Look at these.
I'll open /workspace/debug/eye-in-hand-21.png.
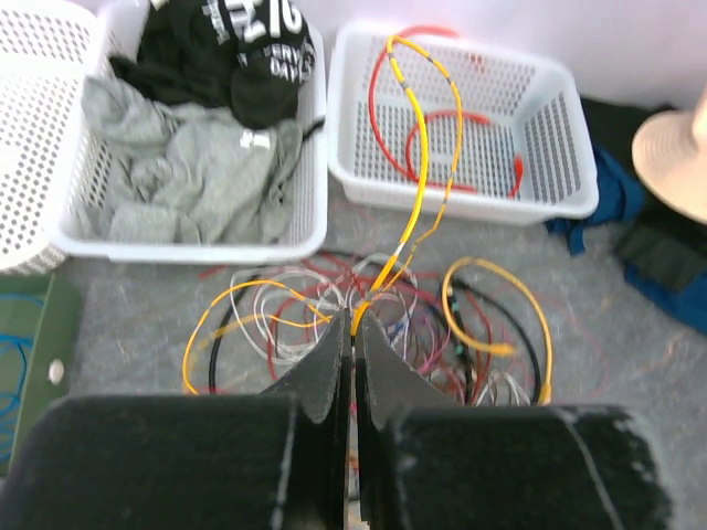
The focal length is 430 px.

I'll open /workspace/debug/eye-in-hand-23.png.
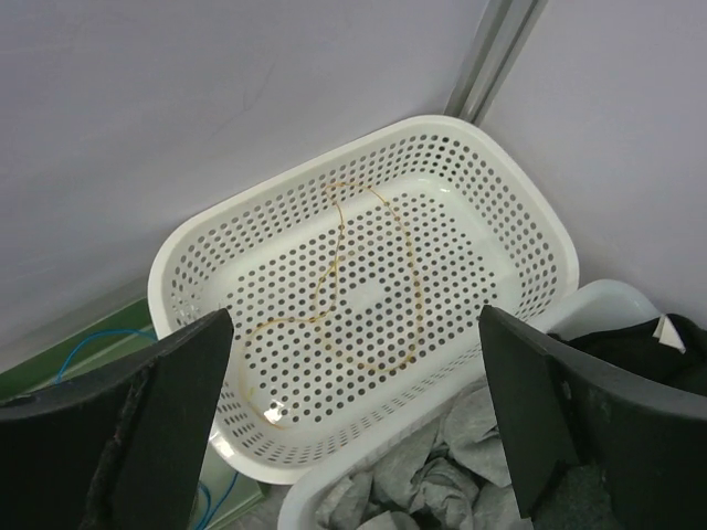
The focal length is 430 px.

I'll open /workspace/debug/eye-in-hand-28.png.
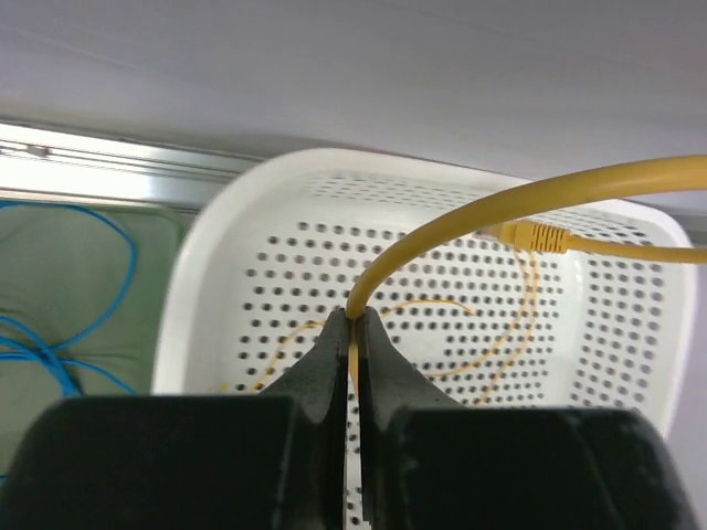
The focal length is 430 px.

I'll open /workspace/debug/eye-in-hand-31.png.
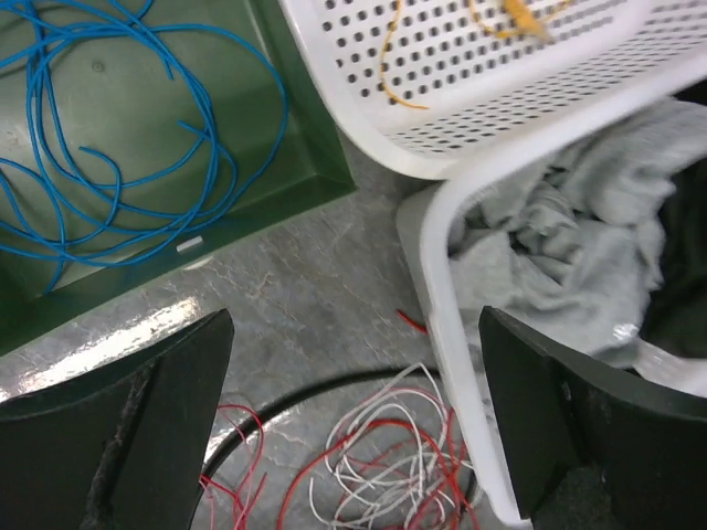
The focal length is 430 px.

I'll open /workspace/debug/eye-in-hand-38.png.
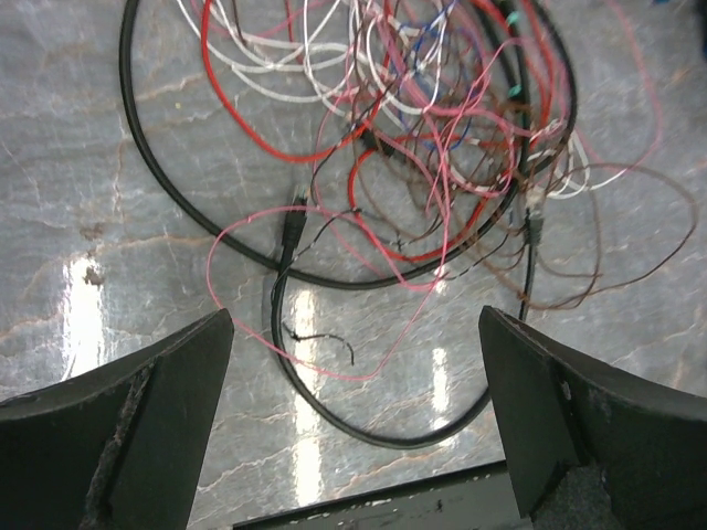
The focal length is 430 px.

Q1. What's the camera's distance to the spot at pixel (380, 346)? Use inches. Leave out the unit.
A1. 12.4

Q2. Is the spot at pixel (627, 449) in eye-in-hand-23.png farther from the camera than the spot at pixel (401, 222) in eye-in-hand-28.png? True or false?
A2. false

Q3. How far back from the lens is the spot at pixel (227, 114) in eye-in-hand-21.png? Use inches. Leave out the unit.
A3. 19.5

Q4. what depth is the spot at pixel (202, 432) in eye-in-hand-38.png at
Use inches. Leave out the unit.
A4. 4.8

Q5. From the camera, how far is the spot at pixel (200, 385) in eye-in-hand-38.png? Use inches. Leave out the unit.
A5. 4.7

